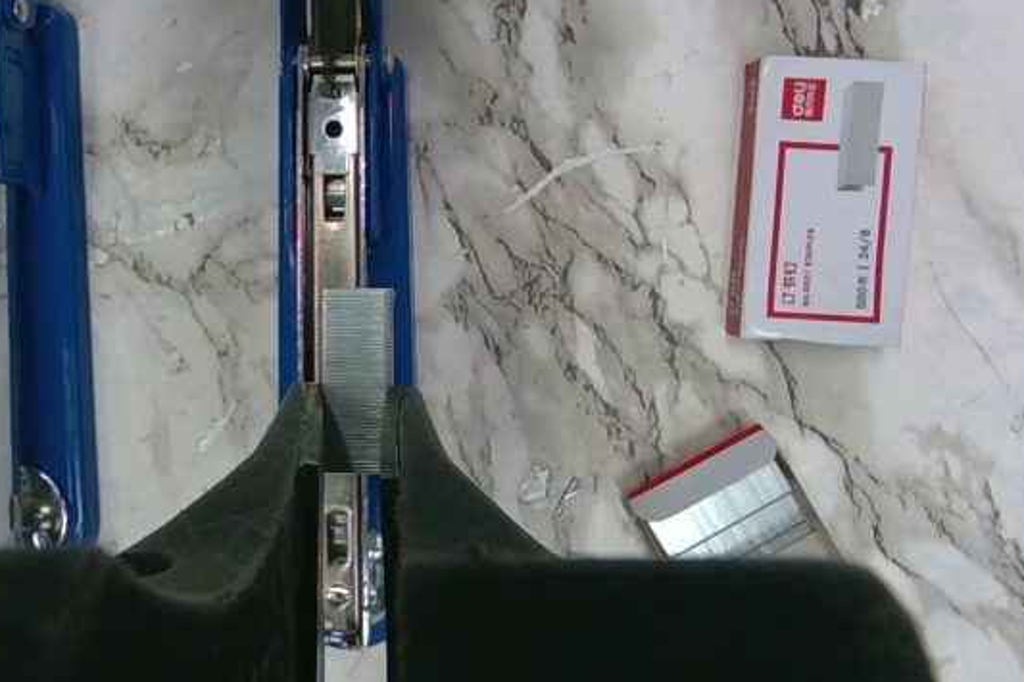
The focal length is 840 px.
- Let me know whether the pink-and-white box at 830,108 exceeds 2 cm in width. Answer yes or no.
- Yes.
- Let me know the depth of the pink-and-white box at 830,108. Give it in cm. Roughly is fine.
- 20 cm.
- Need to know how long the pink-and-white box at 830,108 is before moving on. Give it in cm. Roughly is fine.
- 7 cm.
